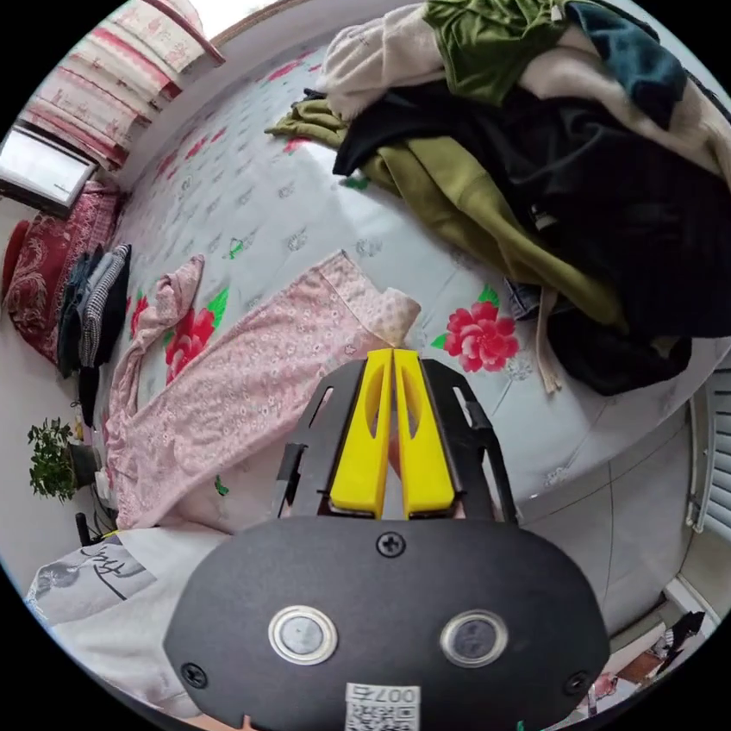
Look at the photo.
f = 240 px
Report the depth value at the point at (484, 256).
21.4 centimetres
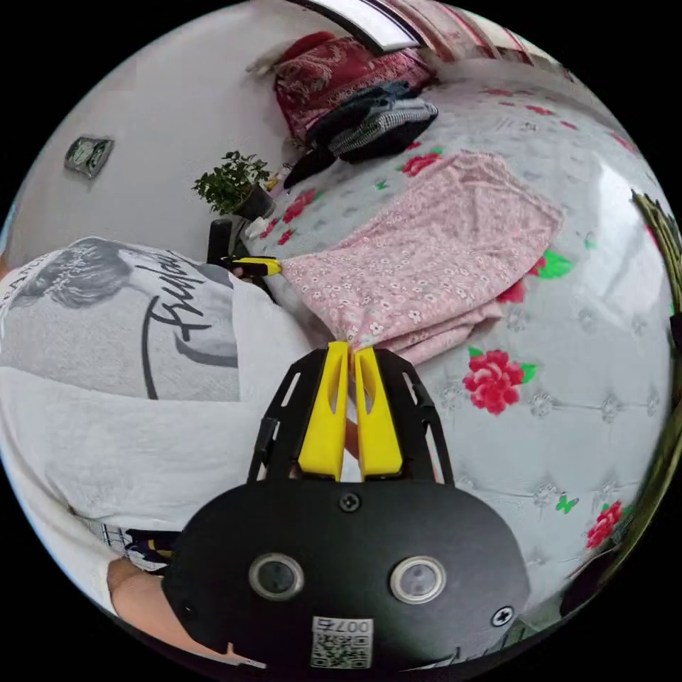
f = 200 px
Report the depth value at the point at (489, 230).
23.2 centimetres
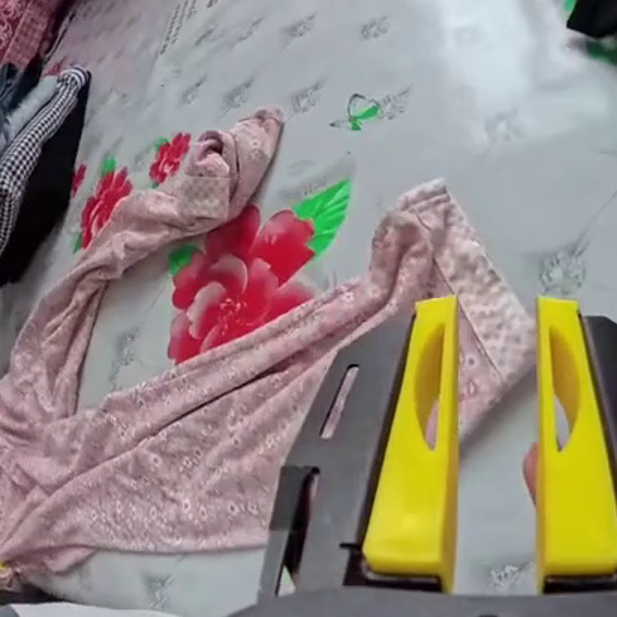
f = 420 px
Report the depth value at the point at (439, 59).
35.3 centimetres
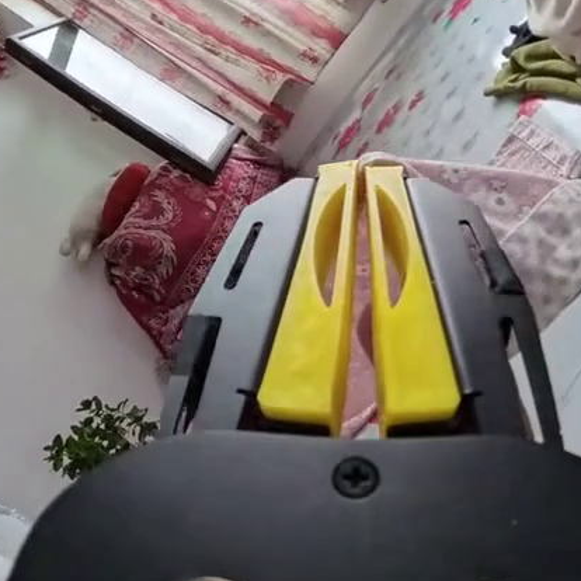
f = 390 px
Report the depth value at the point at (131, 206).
176.7 centimetres
